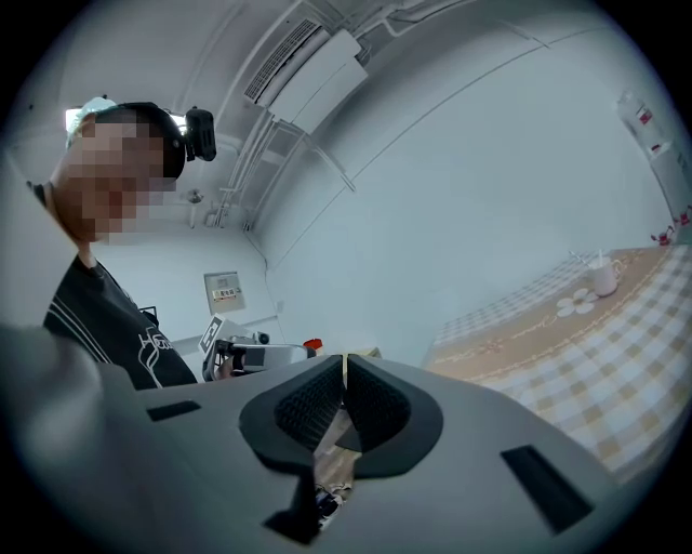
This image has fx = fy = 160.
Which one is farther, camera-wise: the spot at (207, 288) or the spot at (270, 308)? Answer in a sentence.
My answer is the spot at (270, 308).
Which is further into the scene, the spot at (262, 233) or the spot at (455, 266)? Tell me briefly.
The spot at (262, 233), I'd say.
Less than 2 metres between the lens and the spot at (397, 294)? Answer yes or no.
yes
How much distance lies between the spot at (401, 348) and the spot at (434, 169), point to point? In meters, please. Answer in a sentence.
It's about 1.40 metres.
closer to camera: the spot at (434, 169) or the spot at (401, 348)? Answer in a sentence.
Pretty sure it's the spot at (434, 169).
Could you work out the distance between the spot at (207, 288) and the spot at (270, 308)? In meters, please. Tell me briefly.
Roughly 0.91 metres.
